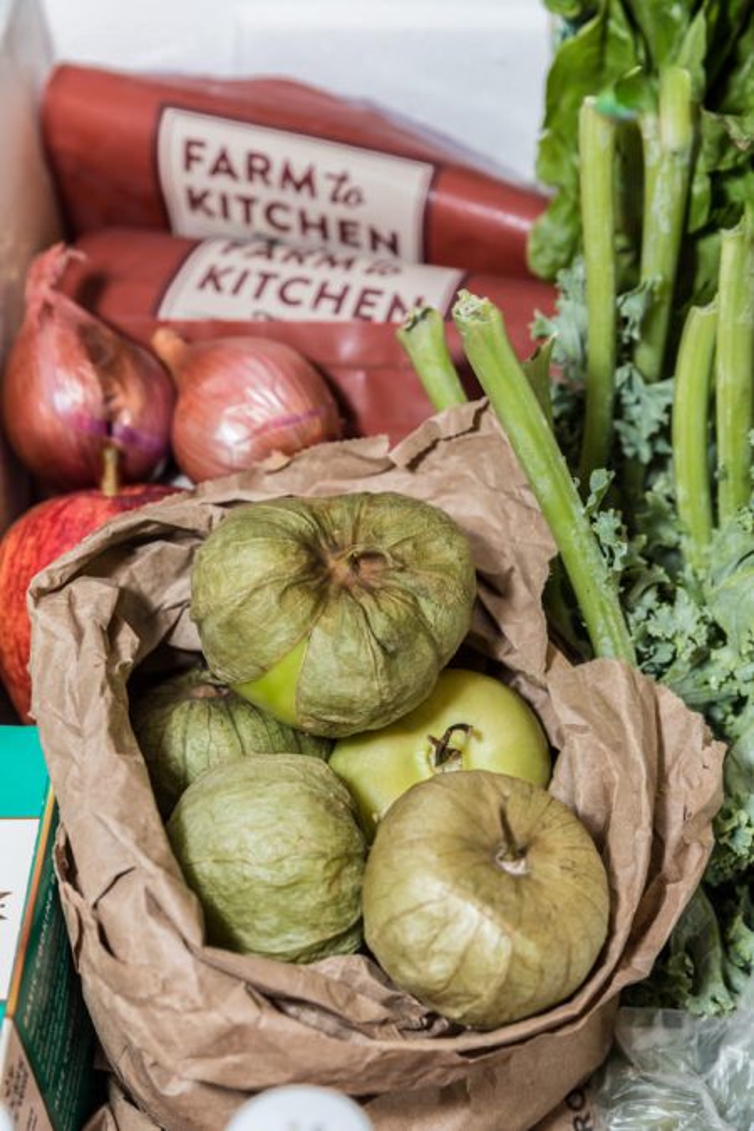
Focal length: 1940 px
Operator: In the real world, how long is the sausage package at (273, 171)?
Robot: 6.9 inches
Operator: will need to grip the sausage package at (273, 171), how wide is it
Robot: 2.1 inches
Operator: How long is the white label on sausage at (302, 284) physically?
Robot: 3.8 inches
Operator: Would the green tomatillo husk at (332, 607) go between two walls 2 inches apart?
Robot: No
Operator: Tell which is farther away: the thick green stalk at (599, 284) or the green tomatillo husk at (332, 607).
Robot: The thick green stalk
